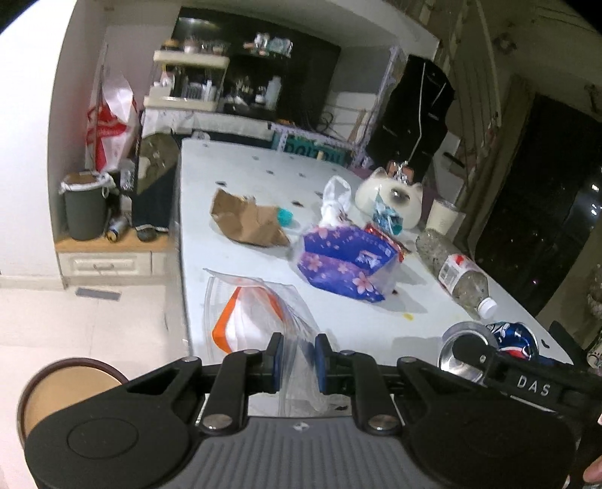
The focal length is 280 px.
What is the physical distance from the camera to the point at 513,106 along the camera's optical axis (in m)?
1.706

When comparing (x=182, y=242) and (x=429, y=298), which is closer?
(x=182, y=242)

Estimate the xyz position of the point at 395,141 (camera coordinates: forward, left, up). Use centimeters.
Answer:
(122.9, -46.9, 66.0)

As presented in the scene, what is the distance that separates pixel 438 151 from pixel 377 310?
1.506 m

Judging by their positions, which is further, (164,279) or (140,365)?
(164,279)

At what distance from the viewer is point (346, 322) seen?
290 millimetres

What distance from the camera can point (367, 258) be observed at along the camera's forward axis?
31.4 centimetres

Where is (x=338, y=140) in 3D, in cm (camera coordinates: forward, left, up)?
(123.6, -18.3, 64.5)

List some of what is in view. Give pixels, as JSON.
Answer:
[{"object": "clear zip bag", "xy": [259, 312]}]

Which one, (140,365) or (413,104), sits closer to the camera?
(140,365)

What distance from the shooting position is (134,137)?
97.9cm

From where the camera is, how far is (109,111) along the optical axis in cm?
90.6

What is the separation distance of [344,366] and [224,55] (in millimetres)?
1331

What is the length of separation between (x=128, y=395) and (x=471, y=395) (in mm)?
98

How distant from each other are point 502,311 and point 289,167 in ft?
2.398

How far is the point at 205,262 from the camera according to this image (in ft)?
1.006

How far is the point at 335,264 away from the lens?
32.5cm

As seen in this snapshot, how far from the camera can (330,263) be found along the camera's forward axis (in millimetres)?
325
